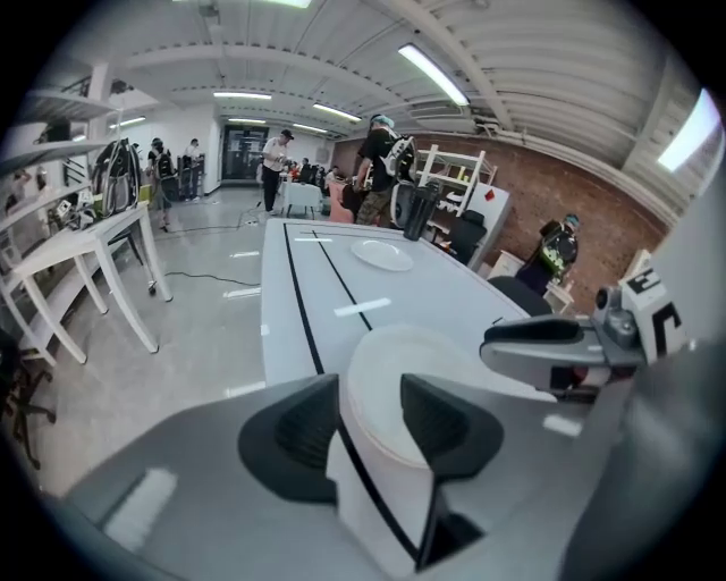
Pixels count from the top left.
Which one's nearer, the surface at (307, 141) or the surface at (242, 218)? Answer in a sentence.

The surface at (242, 218) is nearer.

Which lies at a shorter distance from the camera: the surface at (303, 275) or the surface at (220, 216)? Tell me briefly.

the surface at (303, 275)

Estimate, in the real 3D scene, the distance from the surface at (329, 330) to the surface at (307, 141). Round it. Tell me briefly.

Approximately 7.3 meters.

